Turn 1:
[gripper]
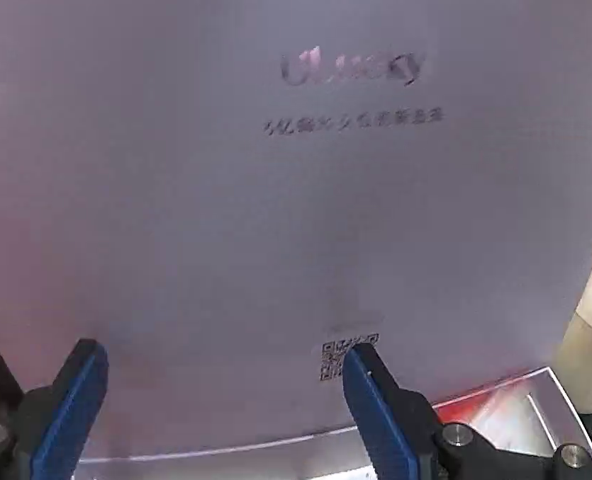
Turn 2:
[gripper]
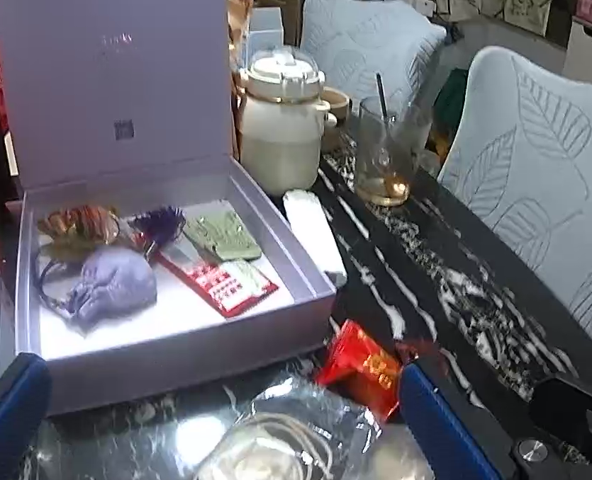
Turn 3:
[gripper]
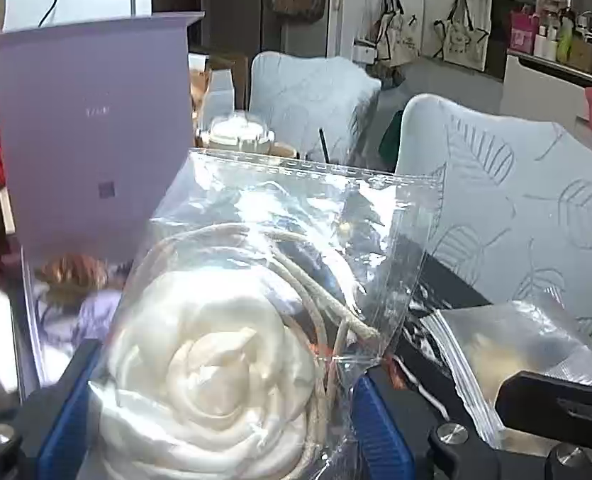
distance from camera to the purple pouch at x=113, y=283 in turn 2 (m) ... 0.315
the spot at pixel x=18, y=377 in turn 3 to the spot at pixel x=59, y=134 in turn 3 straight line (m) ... 0.267
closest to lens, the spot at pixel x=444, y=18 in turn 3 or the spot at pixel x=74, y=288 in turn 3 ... spot at pixel x=74, y=288 in turn 3
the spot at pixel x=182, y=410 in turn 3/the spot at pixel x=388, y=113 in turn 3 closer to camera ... spot at pixel x=182, y=410 in turn 3
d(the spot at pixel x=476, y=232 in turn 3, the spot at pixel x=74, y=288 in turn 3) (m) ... 0.525
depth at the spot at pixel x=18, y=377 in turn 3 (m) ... 0.242
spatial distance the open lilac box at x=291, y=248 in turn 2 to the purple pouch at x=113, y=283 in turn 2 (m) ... 0.147
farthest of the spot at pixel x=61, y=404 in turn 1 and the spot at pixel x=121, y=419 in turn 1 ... spot at pixel x=121, y=419 in turn 1
